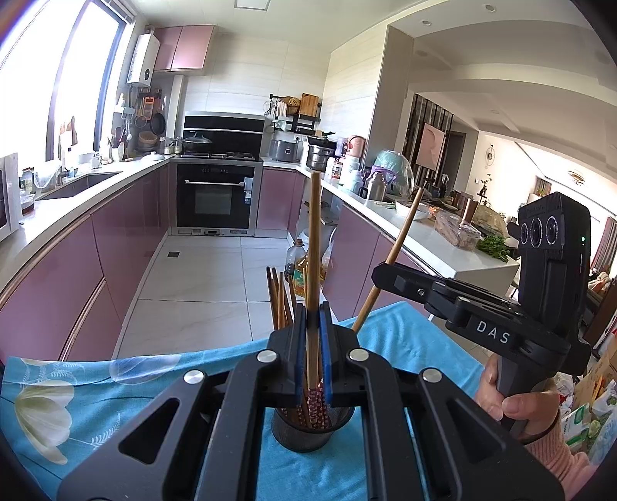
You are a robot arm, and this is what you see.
<question>Determine whether the point at <167, 236> or the point at <348, 229> is closer to the camera.</question>
<answer>the point at <348, 229></answer>
<question>Find which of the point at <132, 106> and the point at <458, 351> lies farther from the camera.</question>
<answer>the point at <132, 106></answer>
<question>Determine whether the point at <345, 161> is located at a distance greater than 1 meter from the camera. Yes or no?</question>
<answer>yes</answer>
<question>hey which is further back, the point at <125, 211> or the point at <492, 310></question>
<answer>the point at <125, 211></answer>
<question>Kindly provide the distance between the point at <458, 351> and the point at <492, 310>.</question>
<answer>0.45 meters</answer>
<question>dist the point at <125, 211> to the point at <348, 229>?</question>
<answer>1.30 meters</answer>
<question>What is the distance between the point at <167, 236> and the point at <345, 161>, measured point to point?</question>
<answer>1.85 meters</answer>
